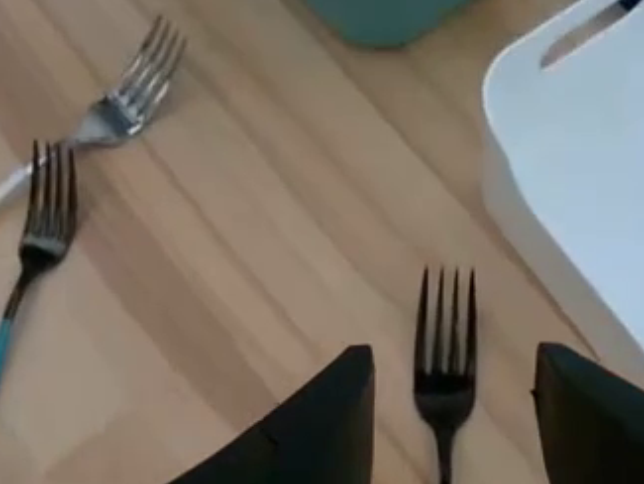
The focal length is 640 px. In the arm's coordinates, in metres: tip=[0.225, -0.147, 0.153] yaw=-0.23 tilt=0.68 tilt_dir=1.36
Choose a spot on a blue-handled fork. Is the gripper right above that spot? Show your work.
Blue-handled fork: at (442, 373)
Where the gripper would land: (431, 428)
Error right in the image ≈ 0.005 m
Error up in the image ≈ 0.022 m
Image right, in the arm's axes = (cos(yaw), sin(yaw)) = (cos(-0.23), sin(-0.23)) = (0.974, -0.228)
Image up, in the arm's axes = (-sin(yaw), cos(yaw)) = (0.228, 0.974)
Move = error right × image right + error up × image up = 0.005 × (0.974, -0.228) + 0.022 × (0.228, 0.974) = (0.010, 0.020) m
Goal = tip + move = (0.225, -0.147) + (0.010, 0.020) = (0.235, -0.127) m
Length of the move = √(0.010² + 0.020²) = 0.022 m
Lined up (within 0.02 m)? 0.022 ≥ 0.02, so no
